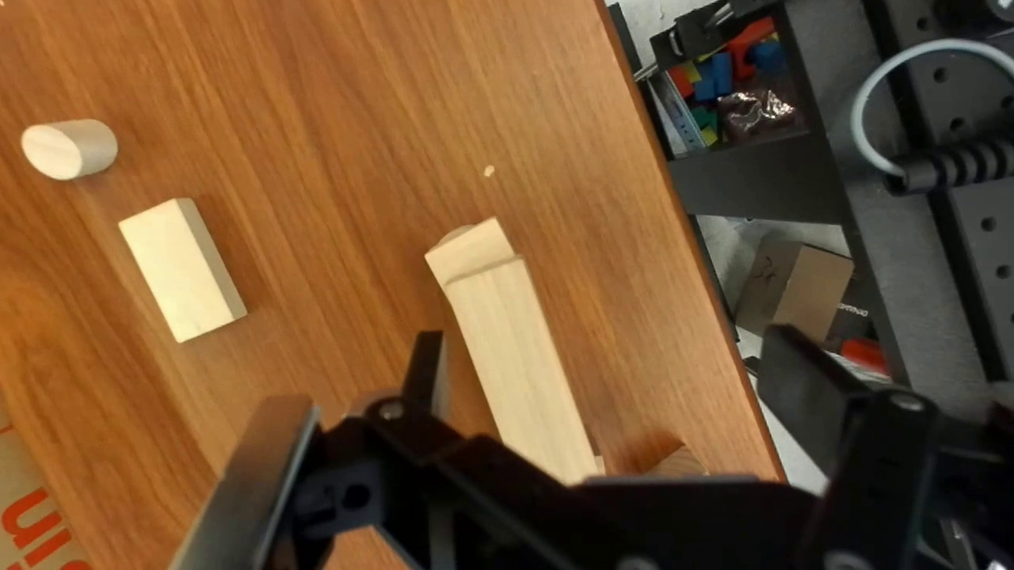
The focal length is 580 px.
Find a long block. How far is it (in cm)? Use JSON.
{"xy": [522, 371], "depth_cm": 20.9}
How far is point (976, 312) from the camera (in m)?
0.298
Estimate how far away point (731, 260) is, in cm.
108.6
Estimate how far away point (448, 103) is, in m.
0.266
